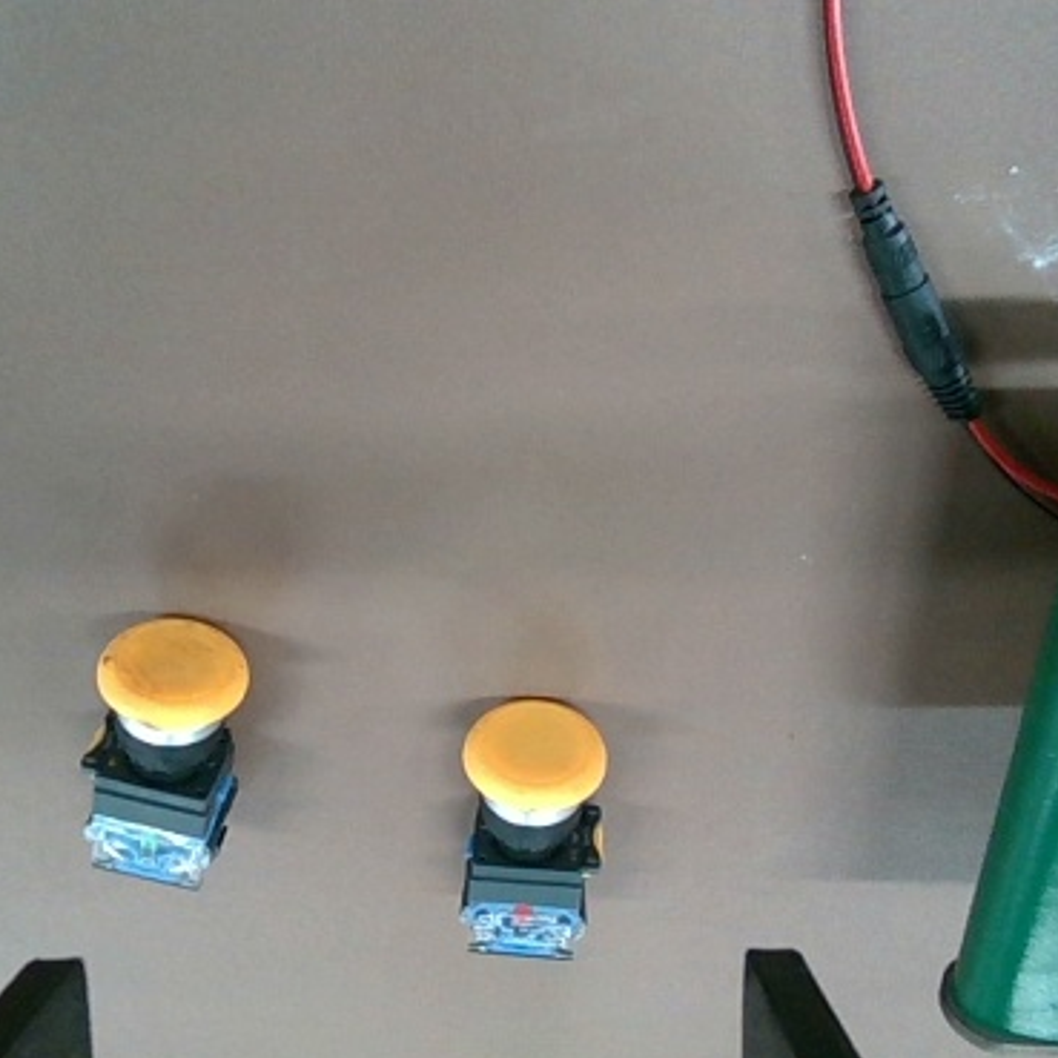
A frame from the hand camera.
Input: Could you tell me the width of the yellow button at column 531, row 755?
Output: About 3.9 cm.
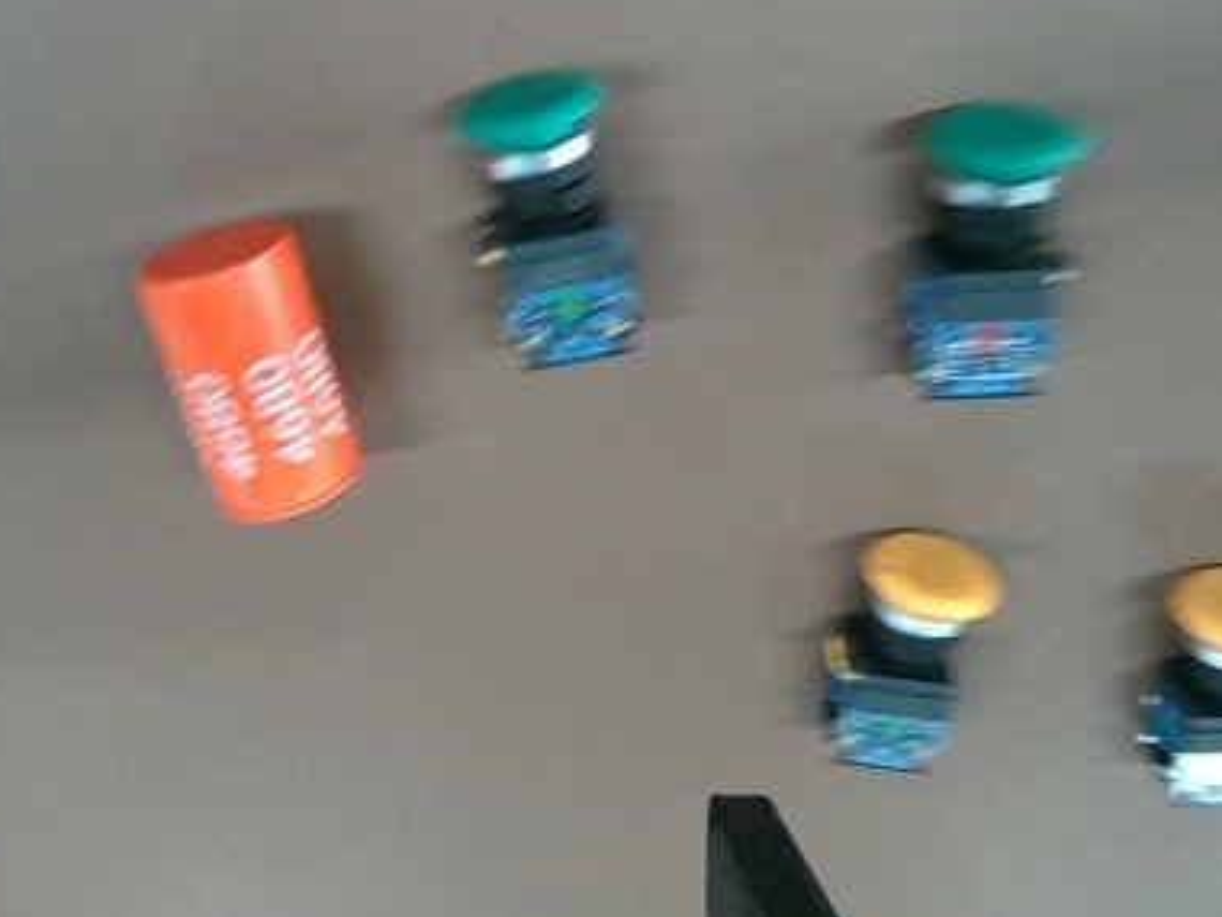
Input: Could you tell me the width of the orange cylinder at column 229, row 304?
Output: About 4.5 cm.
